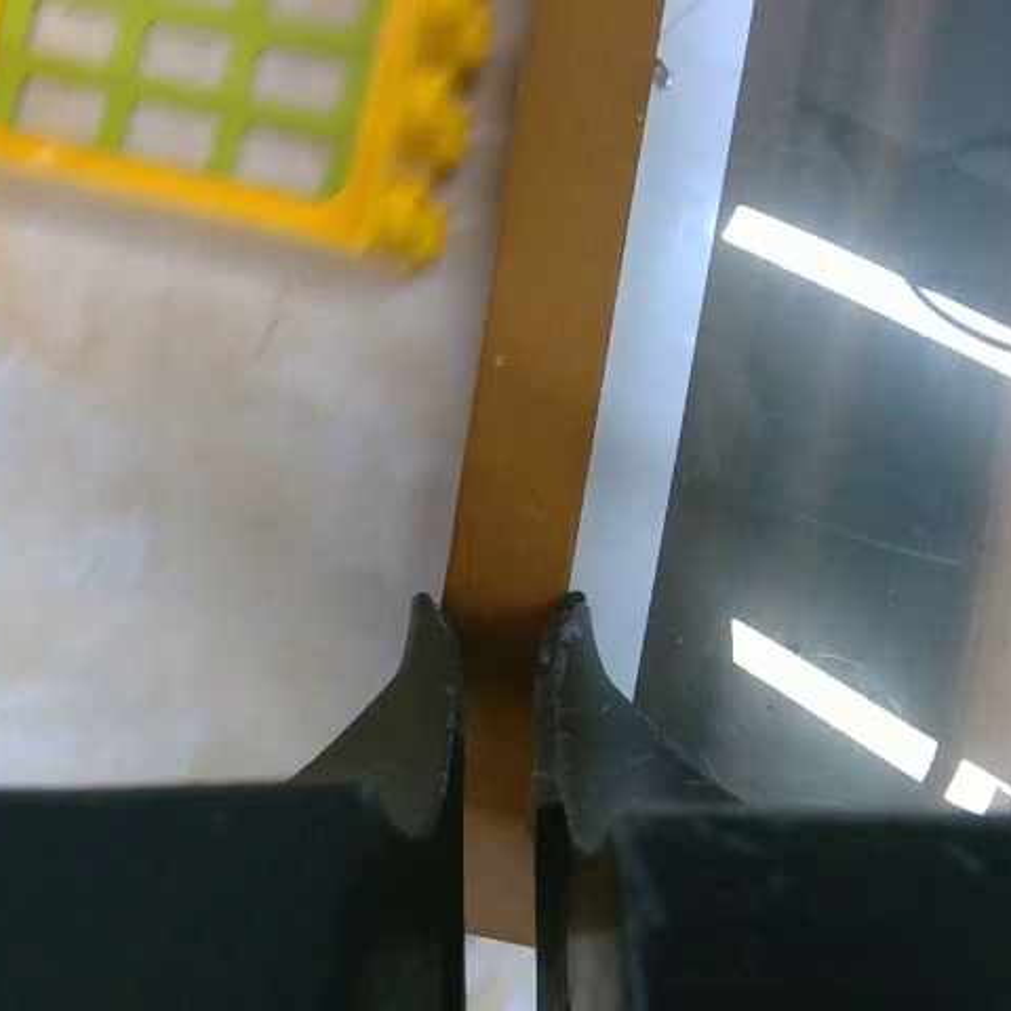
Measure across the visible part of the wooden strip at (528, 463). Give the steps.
Physical size ~ 1.7 cm
Endpoints: (464, 454), (585, 471)
Apparent size = sqrt((585 - 464)**2 + (471 - 454)**2) = 122 px
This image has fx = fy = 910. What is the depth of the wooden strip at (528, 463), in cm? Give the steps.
Distance = focal length * physical size / apparent size = 910 * 1.7 / 122 = 12.7 cm
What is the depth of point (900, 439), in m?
0.14
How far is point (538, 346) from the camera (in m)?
0.13
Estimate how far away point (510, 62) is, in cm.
15.0
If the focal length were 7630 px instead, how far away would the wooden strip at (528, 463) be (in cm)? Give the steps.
Distance = focal length * physical size / apparent size = 7630 * 1.7 / 122 = 106.3 cm
